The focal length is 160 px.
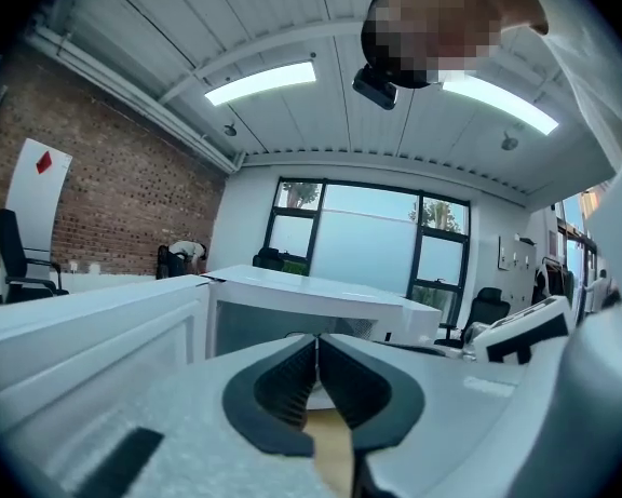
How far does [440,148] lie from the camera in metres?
1.71

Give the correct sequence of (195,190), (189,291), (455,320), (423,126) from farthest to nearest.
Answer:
1. (195,190)
2. (455,320)
3. (423,126)
4. (189,291)

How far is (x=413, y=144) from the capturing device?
182.6 centimetres

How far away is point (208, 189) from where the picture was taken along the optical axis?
2659 millimetres

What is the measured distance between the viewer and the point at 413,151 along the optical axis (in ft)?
6.45

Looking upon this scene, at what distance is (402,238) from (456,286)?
1.19 metres

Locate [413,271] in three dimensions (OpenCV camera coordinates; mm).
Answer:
(1553, 329, 2233)

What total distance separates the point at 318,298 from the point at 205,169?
3290mm

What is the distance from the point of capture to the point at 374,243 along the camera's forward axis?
7.956 ft

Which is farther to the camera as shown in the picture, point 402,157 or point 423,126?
point 402,157

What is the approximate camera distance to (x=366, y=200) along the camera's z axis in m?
2.54

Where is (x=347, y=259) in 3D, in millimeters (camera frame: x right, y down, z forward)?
(562, 165, 2490)

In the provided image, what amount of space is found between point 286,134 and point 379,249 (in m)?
2.23

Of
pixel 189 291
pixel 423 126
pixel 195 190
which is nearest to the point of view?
pixel 189 291

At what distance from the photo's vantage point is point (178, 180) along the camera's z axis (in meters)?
2.06

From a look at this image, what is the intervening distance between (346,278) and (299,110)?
2.40 m

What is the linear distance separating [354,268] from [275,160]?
2.26 meters

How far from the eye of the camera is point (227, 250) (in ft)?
9.19

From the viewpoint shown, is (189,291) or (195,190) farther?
(195,190)

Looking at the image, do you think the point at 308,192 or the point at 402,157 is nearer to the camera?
the point at 402,157

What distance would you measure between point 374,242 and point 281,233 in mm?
1533

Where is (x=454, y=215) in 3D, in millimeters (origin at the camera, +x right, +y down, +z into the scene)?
(2315, -578, 2145)

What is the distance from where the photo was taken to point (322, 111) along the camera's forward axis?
1.69 metres
